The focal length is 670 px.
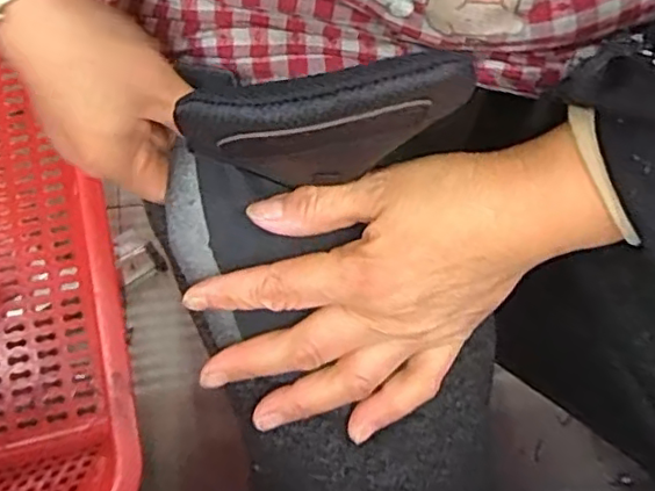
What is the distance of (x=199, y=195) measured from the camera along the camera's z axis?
32.8 centimetres

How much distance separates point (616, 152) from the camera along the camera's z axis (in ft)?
0.899

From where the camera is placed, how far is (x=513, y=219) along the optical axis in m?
0.294

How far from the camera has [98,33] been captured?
26.7 cm

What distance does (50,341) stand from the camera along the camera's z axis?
663mm

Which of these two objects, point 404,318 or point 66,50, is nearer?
point 66,50

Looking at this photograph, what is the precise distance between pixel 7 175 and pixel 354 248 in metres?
0.516

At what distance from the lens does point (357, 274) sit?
0.305 m

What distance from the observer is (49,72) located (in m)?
0.263

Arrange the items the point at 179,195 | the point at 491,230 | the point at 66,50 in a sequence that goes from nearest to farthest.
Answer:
the point at 66,50 → the point at 491,230 → the point at 179,195

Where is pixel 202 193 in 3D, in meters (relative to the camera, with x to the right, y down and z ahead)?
(-0.063, -0.026, 0.329)

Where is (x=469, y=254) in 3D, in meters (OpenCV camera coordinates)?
(0.058, 0.002, 0.300)

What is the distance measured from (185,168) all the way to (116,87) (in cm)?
6.1

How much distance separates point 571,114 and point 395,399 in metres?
0.149

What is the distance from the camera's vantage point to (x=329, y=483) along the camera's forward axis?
1.087 feet

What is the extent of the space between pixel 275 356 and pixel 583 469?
2.634 ft

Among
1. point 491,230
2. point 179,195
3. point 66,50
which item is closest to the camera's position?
point 66,50

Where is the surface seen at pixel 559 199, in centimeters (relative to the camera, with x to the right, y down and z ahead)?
(9.1, -2.1, 28.9)

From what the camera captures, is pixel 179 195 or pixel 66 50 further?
pixel 179 195

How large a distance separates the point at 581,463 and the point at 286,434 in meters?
0.781

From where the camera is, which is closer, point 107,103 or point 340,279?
point 107,103

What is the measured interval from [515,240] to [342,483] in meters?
0.135

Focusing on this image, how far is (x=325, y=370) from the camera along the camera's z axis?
0.328m
